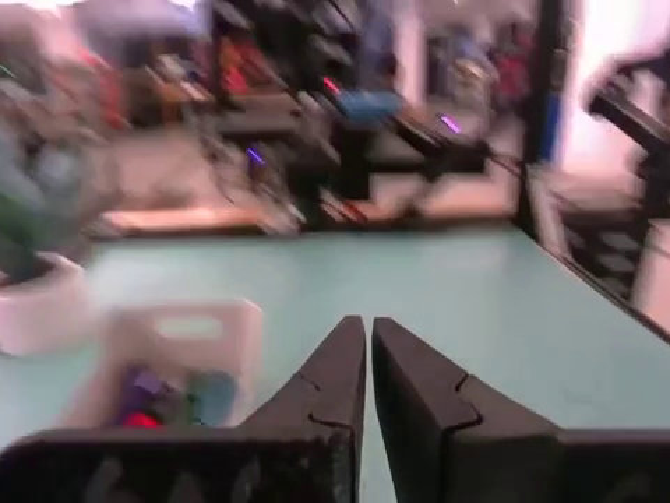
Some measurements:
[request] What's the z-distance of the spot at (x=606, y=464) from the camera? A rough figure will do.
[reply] around 36 mm
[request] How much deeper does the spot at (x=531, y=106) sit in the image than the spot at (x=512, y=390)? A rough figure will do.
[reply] around 385 mm
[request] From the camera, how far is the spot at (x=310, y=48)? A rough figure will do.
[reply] around 544 mm
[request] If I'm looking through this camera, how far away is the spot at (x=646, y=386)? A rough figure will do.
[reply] around 453 mm
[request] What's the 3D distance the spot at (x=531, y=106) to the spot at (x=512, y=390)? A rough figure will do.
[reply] around 588 mm
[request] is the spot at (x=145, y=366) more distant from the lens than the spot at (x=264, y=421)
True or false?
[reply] true
